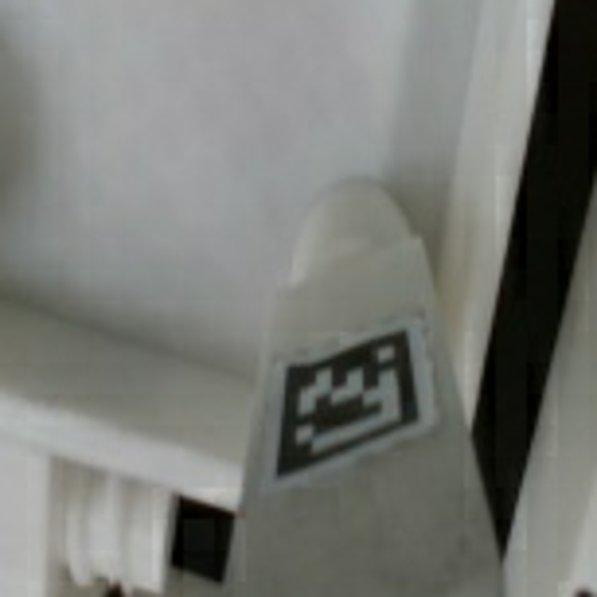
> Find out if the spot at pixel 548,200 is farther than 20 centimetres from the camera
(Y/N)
N
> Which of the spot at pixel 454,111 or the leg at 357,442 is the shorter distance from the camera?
the leg at 357,442
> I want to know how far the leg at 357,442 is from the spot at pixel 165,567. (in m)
0.076 metres
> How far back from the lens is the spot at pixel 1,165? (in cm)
14.9 centimetres
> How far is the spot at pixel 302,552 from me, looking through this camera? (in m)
0.072 metres
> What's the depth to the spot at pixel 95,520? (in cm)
13.7 centimetres
